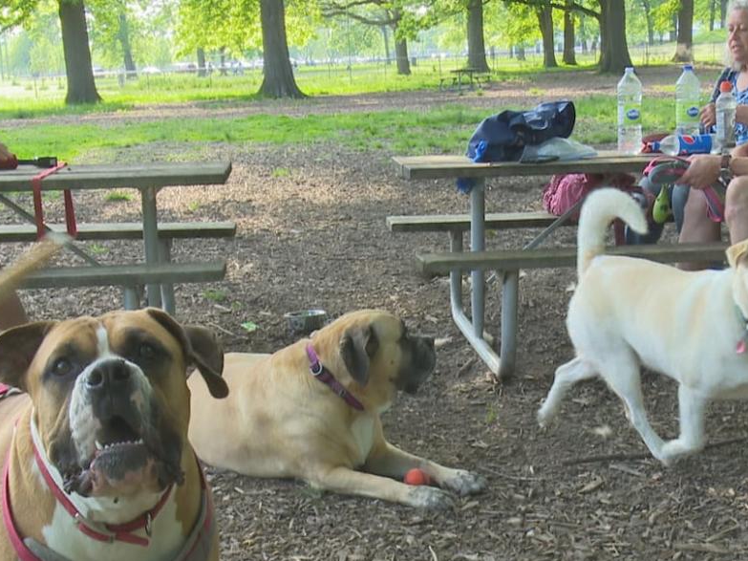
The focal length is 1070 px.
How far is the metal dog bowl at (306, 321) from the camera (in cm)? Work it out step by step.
Endpoints: (284, 325), (328, 318)
Actual size ~ 25.5 cm
Apparent size = sqrt((328 - 284)**2 + (325 - 318)**2) = 45 px
Distance = focal length * actual size / apparent size = 1070 * 25.5 / 45 = 606.3 cm
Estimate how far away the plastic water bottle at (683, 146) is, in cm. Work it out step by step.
Endpoints: (644, 146), (713, 144)
Actual size ~ 37.9 cm
Apparent size = sqrt((713 - 644)**2 + (146 - 144)**2) = 69 px
Distance = focal length * actual size / apparent size = 1070 * 37.9 / 69 = 587.7 cm
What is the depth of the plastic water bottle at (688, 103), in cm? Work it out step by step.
Endpoints: (688, 64), (688, 134)
Actual size ~ 40.3 cm
Apparent size = 134 - 64 = 70 px
Distance = focal length * actual size / apparent size = 1070 * 40.3 / 70 = 616.0 cm
